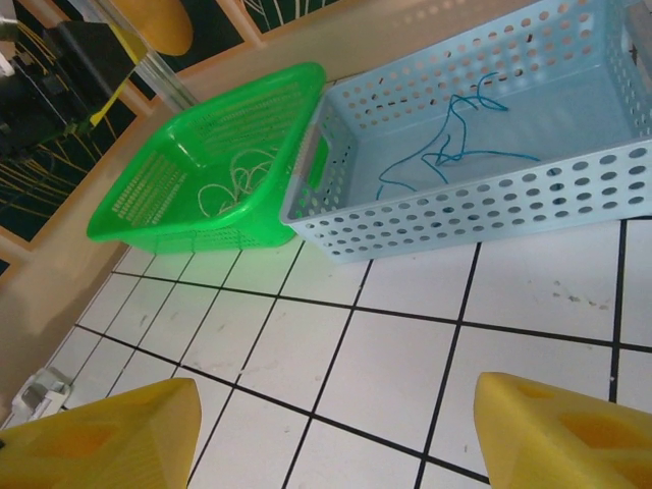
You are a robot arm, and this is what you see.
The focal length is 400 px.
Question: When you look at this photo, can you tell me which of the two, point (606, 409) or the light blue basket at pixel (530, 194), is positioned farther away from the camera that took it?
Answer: I'd go with the light blue basket at pixel (530, 194).

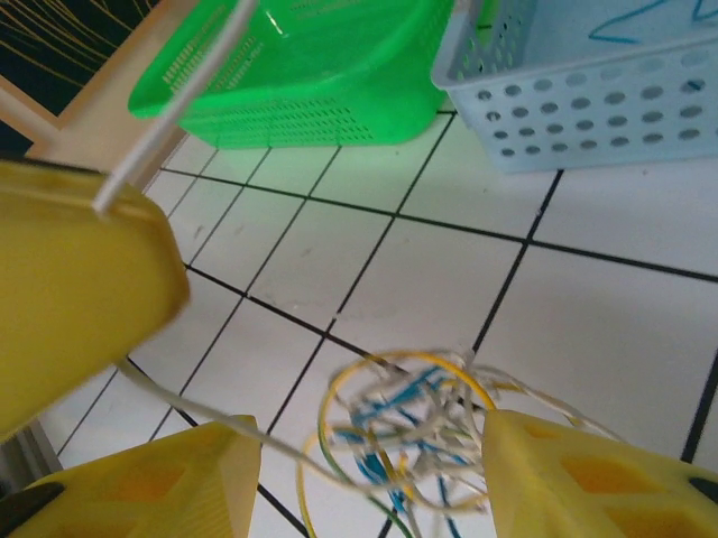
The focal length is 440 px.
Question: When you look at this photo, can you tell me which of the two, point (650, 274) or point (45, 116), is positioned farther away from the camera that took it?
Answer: I'd go with point (45, 116).

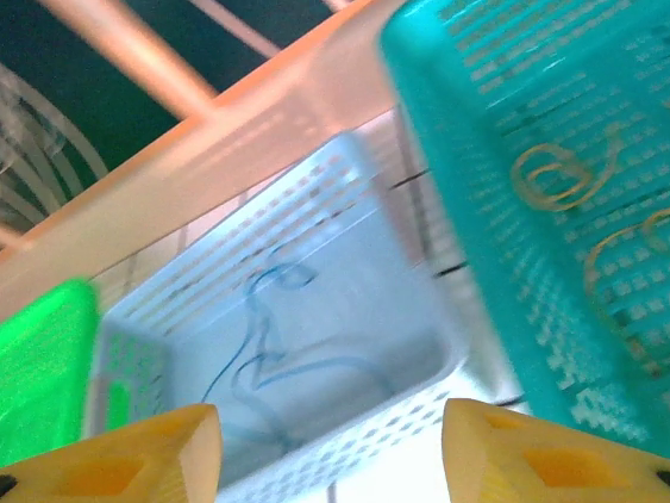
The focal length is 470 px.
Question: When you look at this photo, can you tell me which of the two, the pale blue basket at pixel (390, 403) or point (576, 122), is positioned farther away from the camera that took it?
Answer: I'd go with point (576, 122).

